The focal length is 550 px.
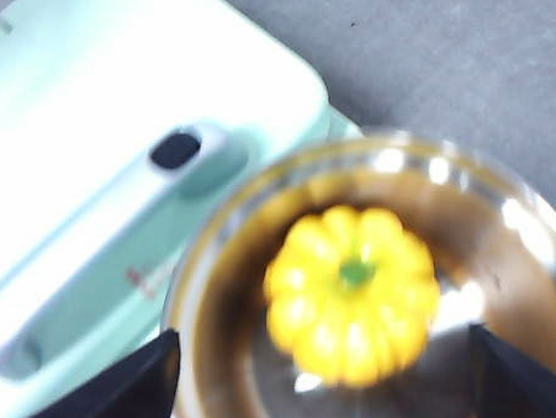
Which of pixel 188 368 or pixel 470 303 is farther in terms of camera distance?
pixel 470 303

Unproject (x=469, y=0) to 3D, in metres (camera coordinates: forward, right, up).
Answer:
(0.402, 0.141, 0.154)

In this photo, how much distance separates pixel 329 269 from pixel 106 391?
0.491 feet

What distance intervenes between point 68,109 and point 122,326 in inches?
4.46

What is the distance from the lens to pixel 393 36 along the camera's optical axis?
39.7cm

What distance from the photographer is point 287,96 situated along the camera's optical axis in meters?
0.285

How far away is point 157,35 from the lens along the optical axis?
0.991ft

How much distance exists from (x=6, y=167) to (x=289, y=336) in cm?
16.2

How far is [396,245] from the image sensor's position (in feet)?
0.790

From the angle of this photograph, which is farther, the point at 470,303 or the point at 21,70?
the point at 21,70

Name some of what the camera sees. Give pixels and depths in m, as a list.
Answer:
- little yellow-orange ribbed toy pumpkin [349, 295]: 0.231 m

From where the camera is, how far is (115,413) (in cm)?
9.3

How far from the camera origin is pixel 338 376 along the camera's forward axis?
23.7 cm

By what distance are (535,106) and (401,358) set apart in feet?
0.749

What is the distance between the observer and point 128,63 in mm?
297

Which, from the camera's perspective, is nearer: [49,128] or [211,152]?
[211,152]

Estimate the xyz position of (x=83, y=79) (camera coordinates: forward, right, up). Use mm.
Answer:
(297, -100, 67)

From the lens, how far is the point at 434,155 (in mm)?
208
